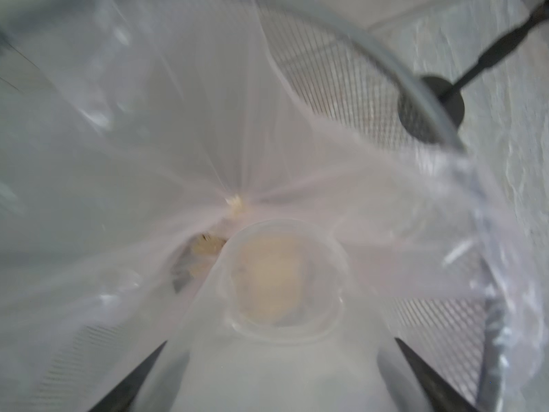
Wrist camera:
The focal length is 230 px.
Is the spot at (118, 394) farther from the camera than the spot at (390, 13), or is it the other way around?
spot at (390, 13)
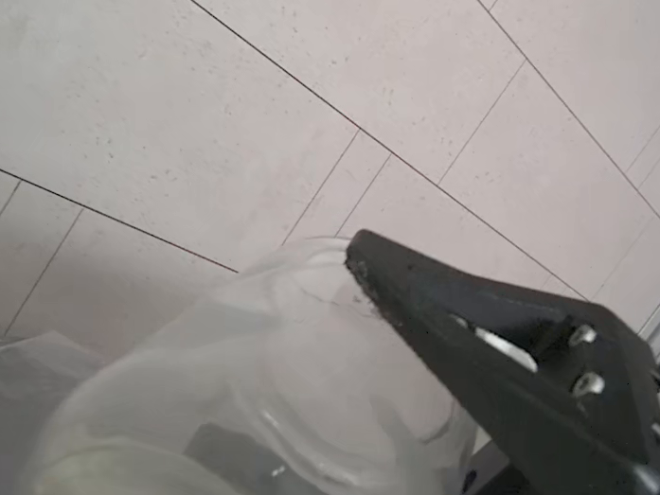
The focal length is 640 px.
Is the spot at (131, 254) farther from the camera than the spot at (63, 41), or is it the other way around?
spot at (131, 254)
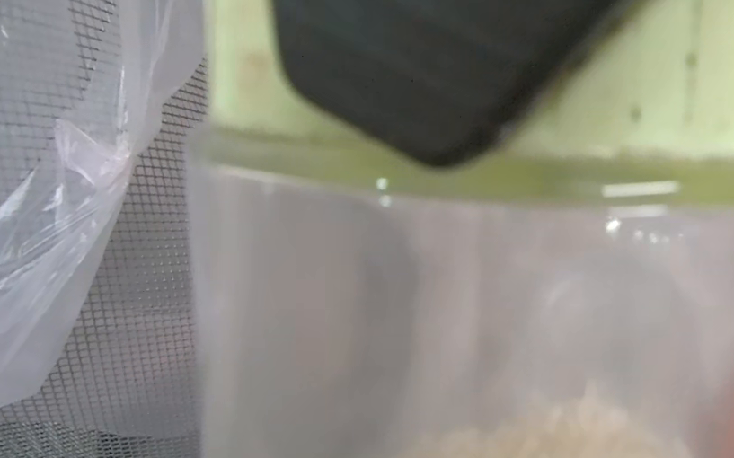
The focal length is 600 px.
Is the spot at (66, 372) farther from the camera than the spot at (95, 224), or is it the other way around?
spot at (66, 372)
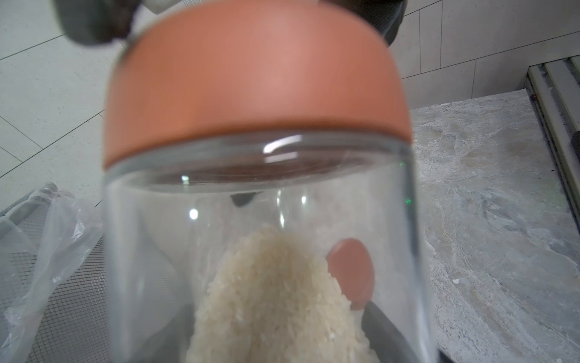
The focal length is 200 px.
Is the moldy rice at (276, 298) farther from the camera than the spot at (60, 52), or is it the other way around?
spot at (60, 52)
